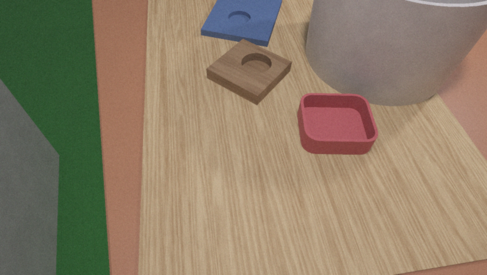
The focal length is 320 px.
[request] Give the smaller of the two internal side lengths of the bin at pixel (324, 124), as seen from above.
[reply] approx. 55 mm
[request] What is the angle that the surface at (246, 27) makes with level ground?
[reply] approx. 0°
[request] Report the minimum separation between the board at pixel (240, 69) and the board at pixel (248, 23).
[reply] approx. 11 mm
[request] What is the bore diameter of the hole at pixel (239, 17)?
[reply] approx. 30 mm
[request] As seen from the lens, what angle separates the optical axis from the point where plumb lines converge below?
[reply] approx. 37°
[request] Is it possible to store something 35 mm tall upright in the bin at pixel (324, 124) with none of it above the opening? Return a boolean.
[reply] false
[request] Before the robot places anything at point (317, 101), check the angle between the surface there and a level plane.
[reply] approx. 90°
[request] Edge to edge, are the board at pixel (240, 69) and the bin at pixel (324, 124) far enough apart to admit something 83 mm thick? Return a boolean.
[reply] false
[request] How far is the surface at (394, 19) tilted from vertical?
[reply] approx. 1°
